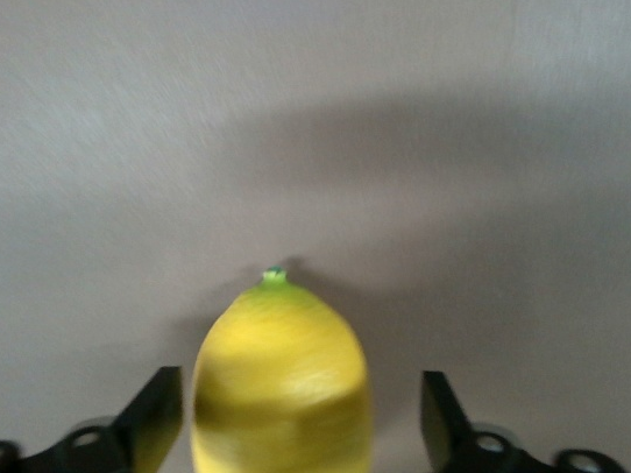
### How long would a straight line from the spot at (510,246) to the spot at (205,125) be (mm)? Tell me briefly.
Measured in 3D, the distance from the spot at (510,246) to the spot at (205,125) is 127 millimetres.

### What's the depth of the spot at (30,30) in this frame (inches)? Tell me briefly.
In this image, the depth of the spot at (30,30) is roughly 6.2 inches.

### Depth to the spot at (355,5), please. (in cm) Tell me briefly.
Looking through the camera, the spot at (355,5) is about 15.6 centimetres away.

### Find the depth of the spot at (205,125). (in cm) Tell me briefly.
From where the picture was taken, the spot at (205,125) is about 16.5 centimetres away.

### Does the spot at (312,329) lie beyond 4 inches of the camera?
yes

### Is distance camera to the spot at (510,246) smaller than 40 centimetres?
yes

